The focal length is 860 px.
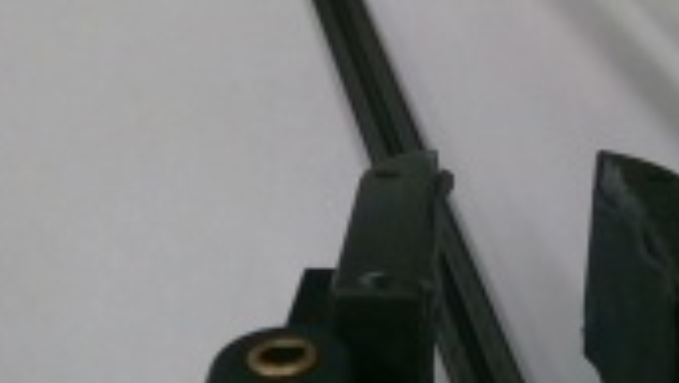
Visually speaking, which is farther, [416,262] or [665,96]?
[665,96]

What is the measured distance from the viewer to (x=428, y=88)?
6.80 inches

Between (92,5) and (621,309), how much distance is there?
0.488 feet

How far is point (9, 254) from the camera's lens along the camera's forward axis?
168mm

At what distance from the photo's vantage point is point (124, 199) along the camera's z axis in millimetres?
171

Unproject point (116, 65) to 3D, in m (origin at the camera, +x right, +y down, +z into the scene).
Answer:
(-0.047, -0.027, 0.186)

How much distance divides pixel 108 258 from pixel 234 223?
0.079ft

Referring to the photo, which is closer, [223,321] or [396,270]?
[396,270]

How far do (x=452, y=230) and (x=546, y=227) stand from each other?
1.7 centimetres

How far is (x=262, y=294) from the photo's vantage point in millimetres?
157

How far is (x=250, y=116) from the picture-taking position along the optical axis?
0.176 metres

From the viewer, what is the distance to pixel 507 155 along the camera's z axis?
16.3 centimetres

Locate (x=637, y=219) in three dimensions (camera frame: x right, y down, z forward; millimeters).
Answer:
(29, 3, 80)

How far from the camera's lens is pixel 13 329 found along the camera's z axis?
16.1 centimetres

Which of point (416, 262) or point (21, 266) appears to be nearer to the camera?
point (416, 262)

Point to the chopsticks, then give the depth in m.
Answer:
(384, 108), 0.172 m

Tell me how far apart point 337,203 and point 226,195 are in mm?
22

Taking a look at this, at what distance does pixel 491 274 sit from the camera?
0.152 meters
